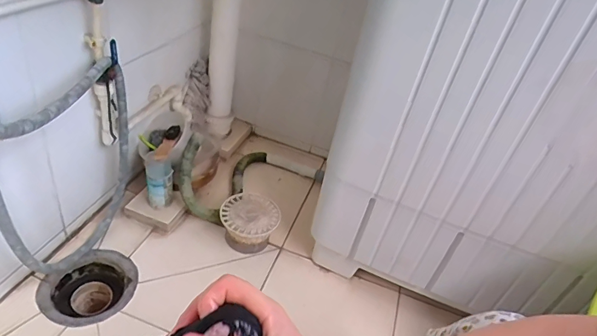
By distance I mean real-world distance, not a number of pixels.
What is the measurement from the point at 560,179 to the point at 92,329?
877 millimetres

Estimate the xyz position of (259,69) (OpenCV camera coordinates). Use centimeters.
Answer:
(-12.2, -30.8, 130.1)

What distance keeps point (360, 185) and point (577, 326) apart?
52.5 cm

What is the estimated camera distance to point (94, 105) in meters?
0.878

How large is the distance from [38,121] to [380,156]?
1.782 ft

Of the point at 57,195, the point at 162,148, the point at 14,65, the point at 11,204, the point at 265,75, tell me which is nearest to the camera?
the point at 14,65

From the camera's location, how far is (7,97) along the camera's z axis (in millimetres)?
676

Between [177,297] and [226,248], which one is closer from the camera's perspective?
[177,297]

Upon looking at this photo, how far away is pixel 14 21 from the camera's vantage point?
0.651 metres

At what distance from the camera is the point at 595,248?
0.734 m

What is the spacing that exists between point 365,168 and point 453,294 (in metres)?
0.349

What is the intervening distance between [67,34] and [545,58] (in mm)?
813

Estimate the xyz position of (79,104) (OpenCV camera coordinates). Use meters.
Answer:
(-0.444, -0.128, 0.845)

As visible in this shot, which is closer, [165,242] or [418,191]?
[418,191]

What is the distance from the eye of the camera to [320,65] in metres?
1.251

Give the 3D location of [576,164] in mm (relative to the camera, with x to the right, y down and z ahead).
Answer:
(438, -6, 657)

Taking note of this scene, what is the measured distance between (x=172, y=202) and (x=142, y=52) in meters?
0.369

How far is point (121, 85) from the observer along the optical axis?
2.879 ft

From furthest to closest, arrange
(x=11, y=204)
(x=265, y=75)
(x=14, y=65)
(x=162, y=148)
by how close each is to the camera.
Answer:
(x=265, y=75)
(x=162, y=148)
(x=11, y=204)
(x=14, y=65)

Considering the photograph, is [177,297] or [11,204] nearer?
[11,204]

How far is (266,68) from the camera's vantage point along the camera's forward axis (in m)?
1.299

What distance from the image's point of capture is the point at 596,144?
63.0cm

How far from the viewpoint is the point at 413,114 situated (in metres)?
0.643
